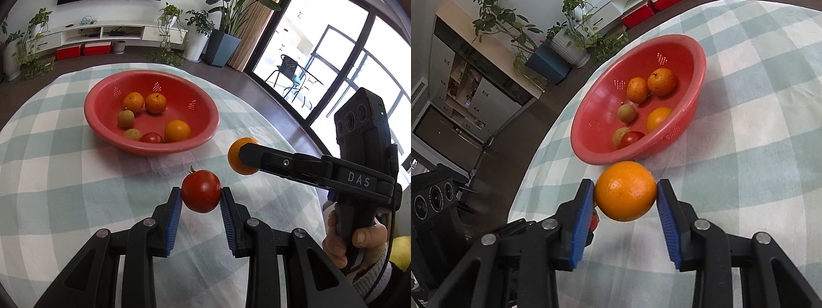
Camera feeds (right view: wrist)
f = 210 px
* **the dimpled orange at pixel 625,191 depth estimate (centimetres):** 10.9
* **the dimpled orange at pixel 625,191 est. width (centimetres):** 3.5
